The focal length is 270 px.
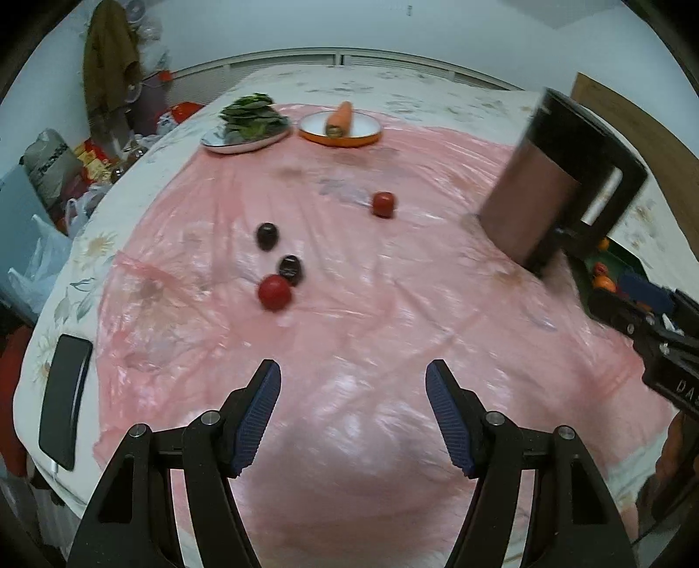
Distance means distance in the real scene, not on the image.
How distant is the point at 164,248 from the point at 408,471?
1.125 feet

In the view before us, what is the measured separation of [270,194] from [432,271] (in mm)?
228

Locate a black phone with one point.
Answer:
[64, 393]

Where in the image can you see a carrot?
(340,117)

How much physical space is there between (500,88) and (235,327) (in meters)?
2.362

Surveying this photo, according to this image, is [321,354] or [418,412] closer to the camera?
[418,412]

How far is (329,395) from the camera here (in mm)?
194

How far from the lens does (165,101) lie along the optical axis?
4.149 ft

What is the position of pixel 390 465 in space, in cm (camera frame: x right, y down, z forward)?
(2.8, 12.2, 16.2)

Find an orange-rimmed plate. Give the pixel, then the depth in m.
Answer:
[375,127], 0.474 m

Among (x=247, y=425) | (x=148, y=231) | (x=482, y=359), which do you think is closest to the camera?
(x=247, y=425)

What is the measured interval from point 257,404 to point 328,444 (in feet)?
0.359

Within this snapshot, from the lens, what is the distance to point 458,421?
3.01 inches

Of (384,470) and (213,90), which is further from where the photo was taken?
(213,90)

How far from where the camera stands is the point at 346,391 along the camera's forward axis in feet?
0.647

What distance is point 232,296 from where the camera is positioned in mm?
243

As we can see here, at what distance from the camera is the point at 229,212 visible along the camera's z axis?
0.306m

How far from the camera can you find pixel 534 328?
23.8cm

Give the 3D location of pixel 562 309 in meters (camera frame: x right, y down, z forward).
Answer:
(0.272, 0.019, 0.264)

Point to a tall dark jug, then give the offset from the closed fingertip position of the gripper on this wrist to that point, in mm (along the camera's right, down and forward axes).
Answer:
[563, 179], offset (242, -165, 80)

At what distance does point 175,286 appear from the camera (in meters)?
0.242
